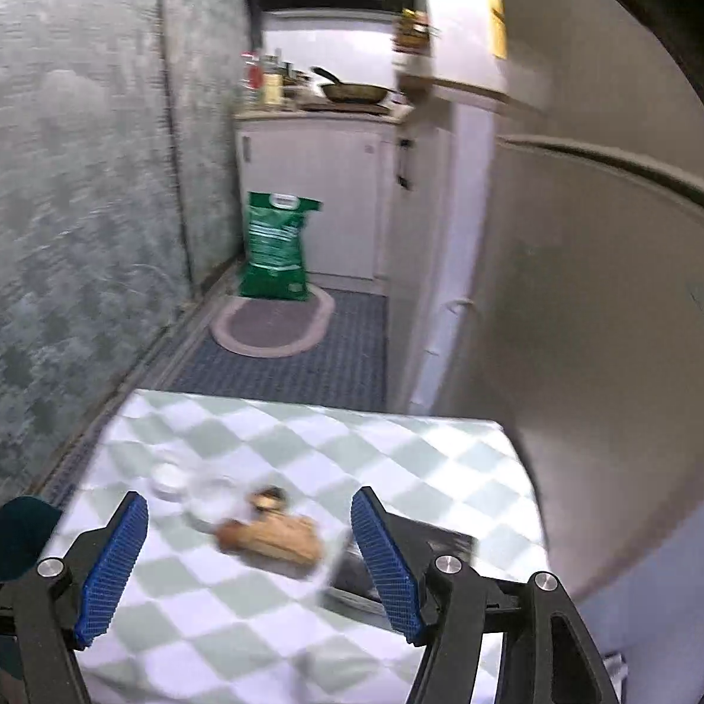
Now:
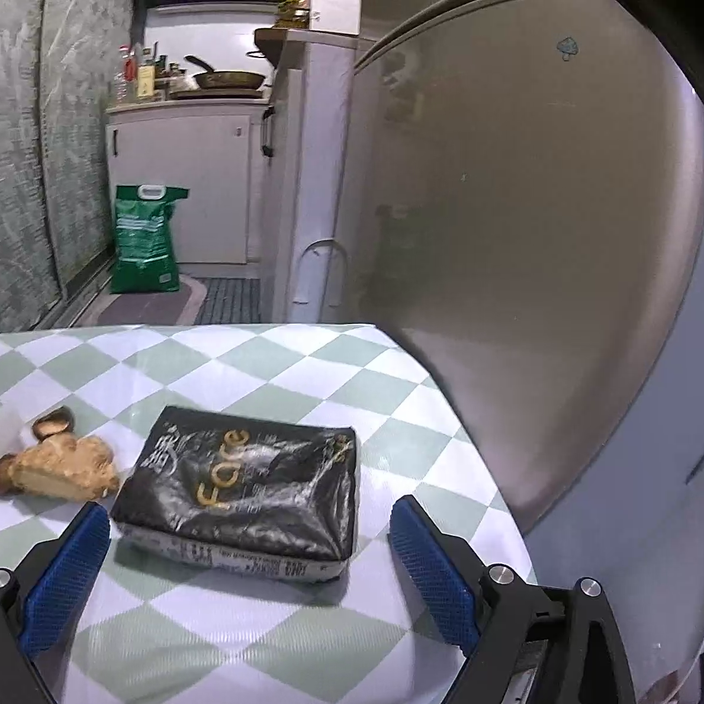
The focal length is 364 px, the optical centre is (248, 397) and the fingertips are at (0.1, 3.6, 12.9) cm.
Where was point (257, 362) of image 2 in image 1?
[414, 459]
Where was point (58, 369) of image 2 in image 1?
[261, 445]
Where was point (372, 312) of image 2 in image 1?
[498, 383]
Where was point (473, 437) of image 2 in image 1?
[548, 543]
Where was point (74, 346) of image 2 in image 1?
[272, 424]
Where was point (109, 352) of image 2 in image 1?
[303, 437]
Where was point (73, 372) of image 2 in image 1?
[274, 451]
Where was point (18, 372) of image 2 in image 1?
[222, 441]
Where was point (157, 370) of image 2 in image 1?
[341, 458]
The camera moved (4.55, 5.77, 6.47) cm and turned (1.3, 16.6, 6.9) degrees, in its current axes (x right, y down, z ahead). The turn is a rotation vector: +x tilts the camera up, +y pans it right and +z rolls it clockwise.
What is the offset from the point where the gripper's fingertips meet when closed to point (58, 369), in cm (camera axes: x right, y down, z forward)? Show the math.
In image 1: (261, 445)
Lens distortion: too large to triangulate
Depth ≈ 18.0 cm
Right of the camera ≈ -10.4 cm
Down from the camera ≈ -1.6 cm
From the fingertips = (right, down, depth) − fingertips = (-10.4, -1.6, 18.0) − (0.1, 3.6, 12.9) = (-10.5, -5.2, 5.1) cm
Between the fingers? no
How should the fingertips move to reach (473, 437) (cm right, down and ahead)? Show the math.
In image 1: (548, 543)
Lens distortion: too large to triangulate
Depth ≈ 14.1 cm
Right of the camera ≈ 10.1 cm
Down from the camera ≈ 1.8 cm
From the fingertips = (right, down, depth) − fingertips = (10.1, 1.8, 14.1) − (0.1, 3.6, 12.9) = (10.0, -1.8, 1.2) cm
Between the fingers? no
